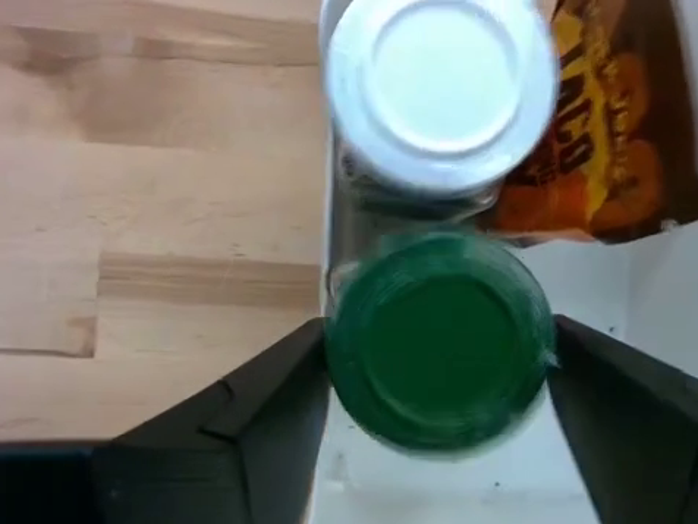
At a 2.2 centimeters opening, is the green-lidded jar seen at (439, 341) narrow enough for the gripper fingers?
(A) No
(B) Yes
A
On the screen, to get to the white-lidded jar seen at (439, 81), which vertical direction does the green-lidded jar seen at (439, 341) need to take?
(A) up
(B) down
A
